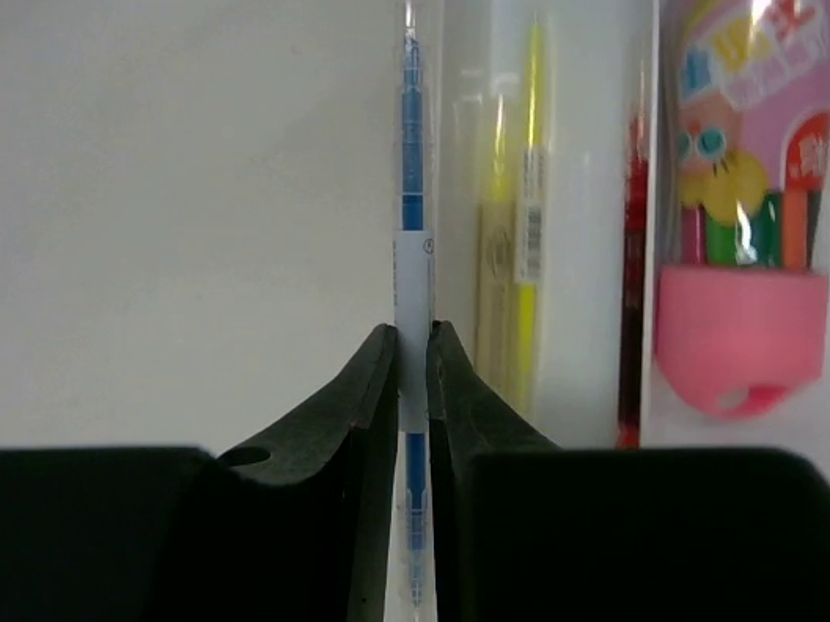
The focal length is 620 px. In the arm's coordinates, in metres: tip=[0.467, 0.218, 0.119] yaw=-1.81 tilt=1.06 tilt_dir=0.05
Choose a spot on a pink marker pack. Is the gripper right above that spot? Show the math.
Pink marker pack: at (750, 189)
Where the gripper would land: (523, 333)
Error right in the picture ≈ 0.074 m
Error up in the picture ≈ 0.035 m
Picture right, in the arm's axes = (cos(yaw), sin(yaw)) = (cos(-1.81), sin(-1.81)) = (-0.237, -0.972)
Picture up, in the arm's axes = (-sin(yaw), cos(yaw)) = (0.972, -0.237)
Move = error right · picture right + error up · picture up = 0.074 · (-0.237, -0.972) + 0.035 · (0.972, -0.237) = (0.016, -0.080) m
Target = tip + move = (0.467, 0.218) + (0.016, -0.080) = (0.483, 0.138) m
Length of the move = √(0.016² + (-0.080)²) = 0.082 m
Lined up (within 0.02 m)? 0.082 ≥ 0.02, so no
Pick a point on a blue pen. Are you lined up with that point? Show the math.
Blue pen: at (412, 212)
Where the gripper would land: (523, 333)
Error right in the picture ≈ 0.005 m (measured in the arm's xy plane; from this camera angle, the point appears left of the landing spot)
Error up in the picture ≈ 0.028 m
Picture right, in the arm's axes = (cos(yaw), sin(yaw)) = (cos(-1.81), sin(-1.81)) = (-0.237, -0.972)
Picture up, in the arm's axes = (-sin(yaw), cos(yaw)) = (0.972, -0.237)
Move = error right · picture right + error up · picture up = 0.005 · (-0.237, -0.972) + 0.028 · (0.972, -0.237) = (0.026, -0.011) m
Target = tip + move = (0.467, 0.218) + (0.026, -0.011) = (0.493, 0.207) m
Length of the move = √(0.026² + (-0.011)²) = 0.028 m
Lined up (within 0.02 m)? 0.028 ≥ 0.02, so no
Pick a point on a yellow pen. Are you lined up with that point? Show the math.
Yellow pen: at (525, 220)
Where the gripper would land: (523, 333)
Error right in the picture ≈ 0.003 m
Error up in the picture ≈ 0.039 m
Picture right, in the arm's axes = (cos(yaw), sin(yaw)) = (cos(-1.81), sin(-1.81)) = (-0.237, -0.972)
Picture up, in the arm's axes = (-sin(yaw), cos(yaw)) = (0.972, -0.237)
Move = error right · picture right + error up · picture up = 0.003 · (-0.237, -0.972) + 0.039 · (0.972, -0.237) = (0.037, -0.012) m
Target = tip + move = (0.467, 0.218) + (0.037, -0.012) = (0.504, 0.206) m
Length of the move = √(0.037² + (-0.012)²) = 0.039 m
Lined up (within 0.02 m)? 0.039 ≥ 0.02, so no
